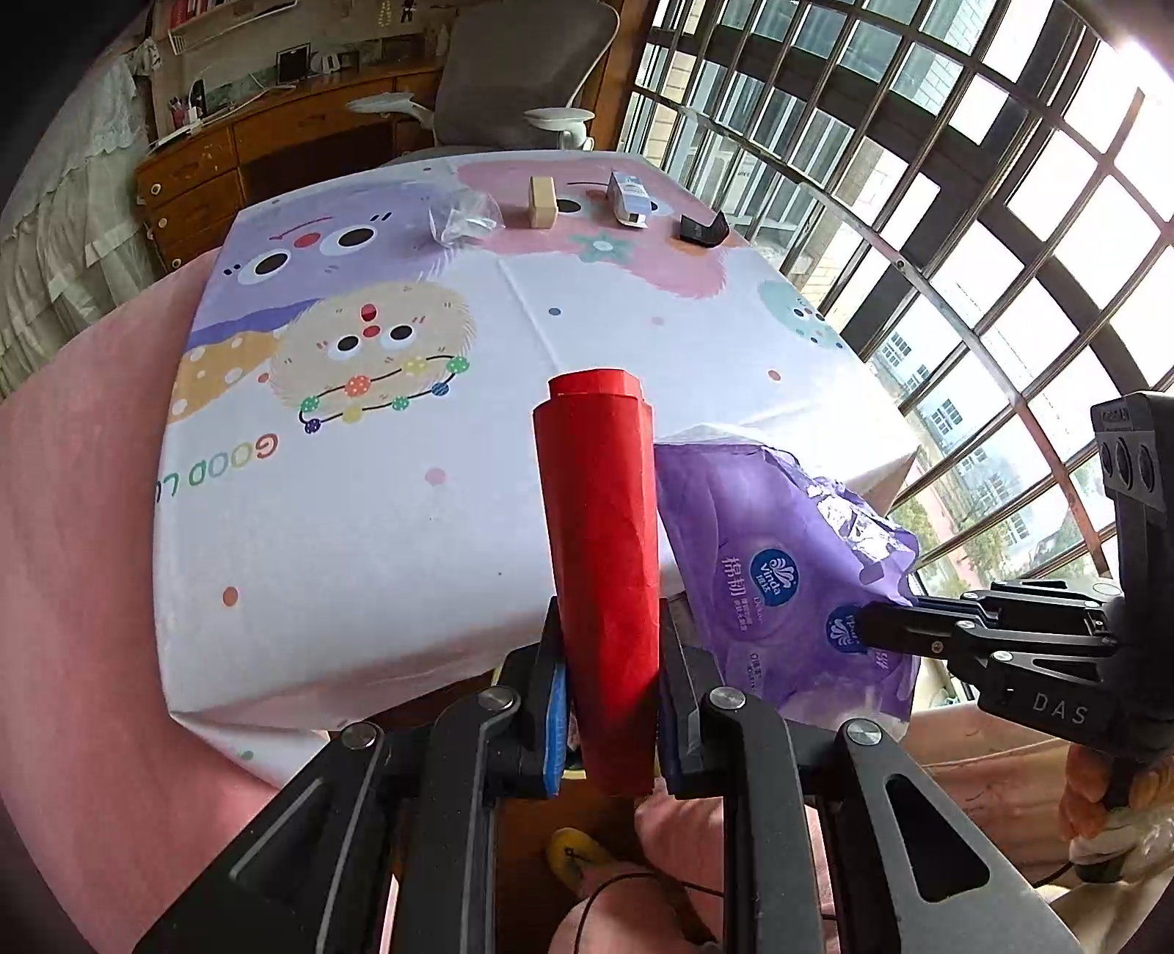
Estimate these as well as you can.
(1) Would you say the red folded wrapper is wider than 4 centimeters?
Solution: Nope.
